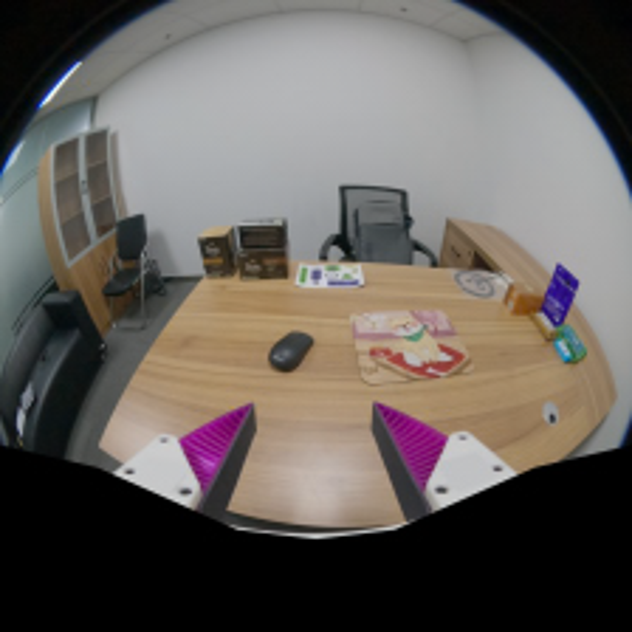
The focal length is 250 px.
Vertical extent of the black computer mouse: 29 mm
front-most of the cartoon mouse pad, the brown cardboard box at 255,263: the cartoon mouse pad
